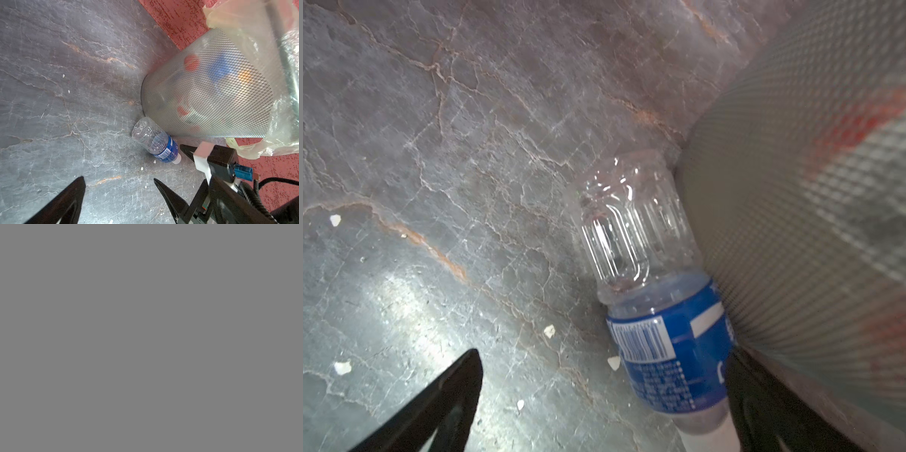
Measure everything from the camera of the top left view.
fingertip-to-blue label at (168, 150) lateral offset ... right 0.057 meters
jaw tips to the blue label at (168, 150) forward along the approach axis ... 0.174 meters
